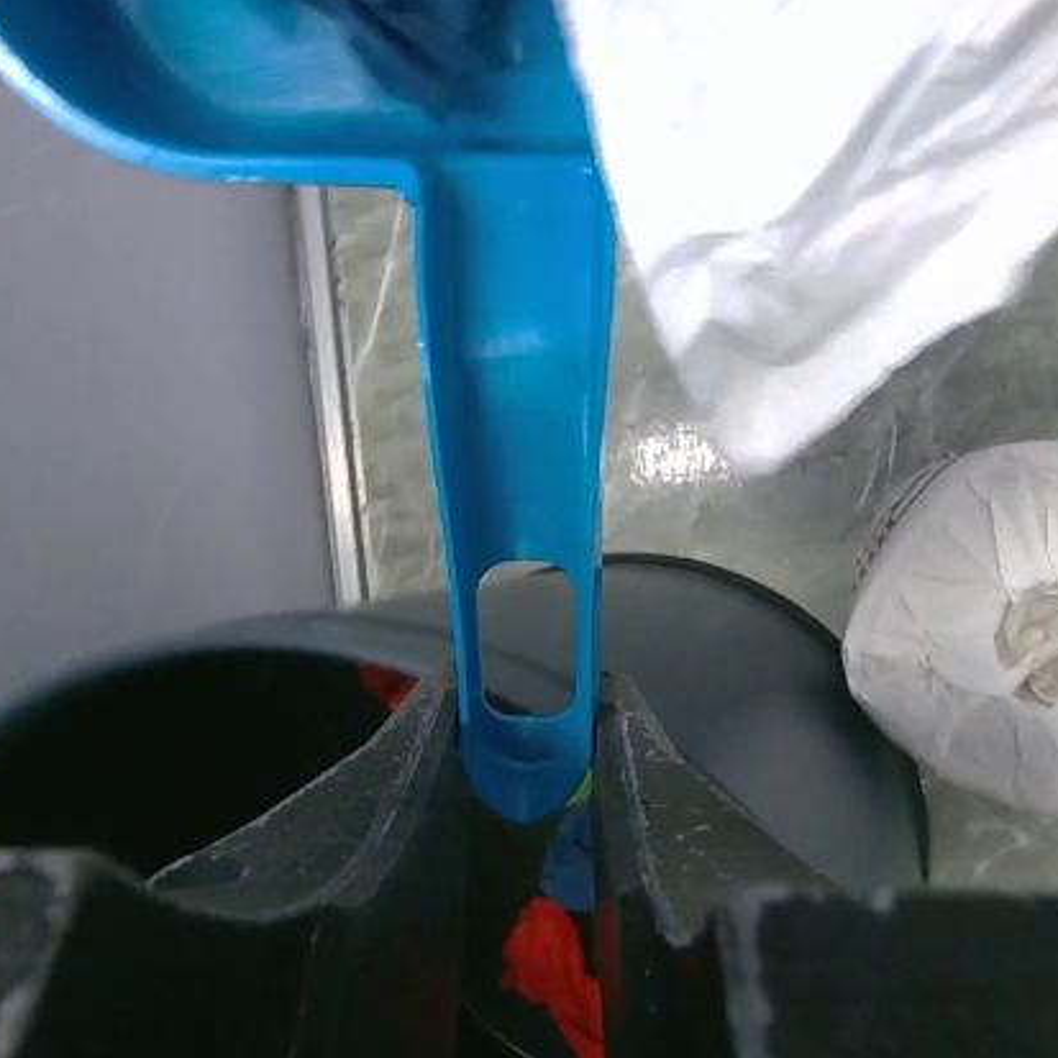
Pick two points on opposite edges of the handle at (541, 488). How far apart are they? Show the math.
Real span ≈ 1.8 cm
Endpoints: (439, 488), (600, 488)
Span in pixels = 600 - 439 = 161 px
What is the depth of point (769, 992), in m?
0.032
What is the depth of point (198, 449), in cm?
40.7
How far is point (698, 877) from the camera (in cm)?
7.7
